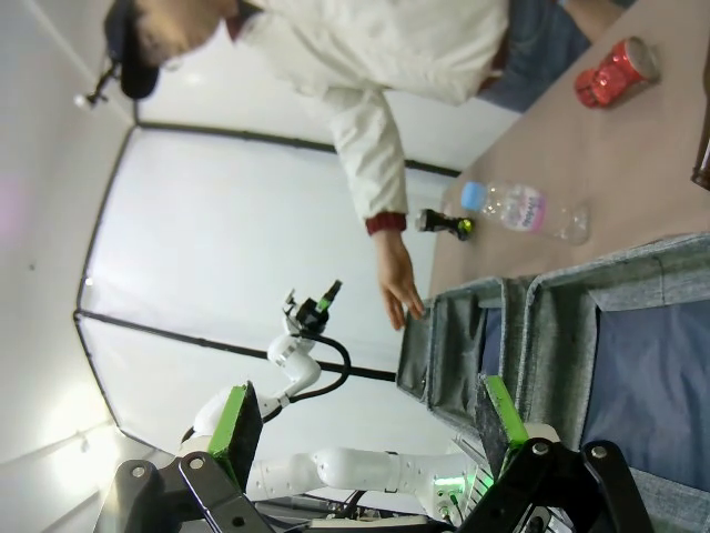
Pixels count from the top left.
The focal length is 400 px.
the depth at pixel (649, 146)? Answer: 34.0 cm
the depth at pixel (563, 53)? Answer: 55.7 cm
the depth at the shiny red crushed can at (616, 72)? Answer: 33.9 cm
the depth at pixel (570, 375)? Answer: 40.3 cm
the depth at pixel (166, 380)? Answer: 151.1 cm
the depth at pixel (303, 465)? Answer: 89.8 cm
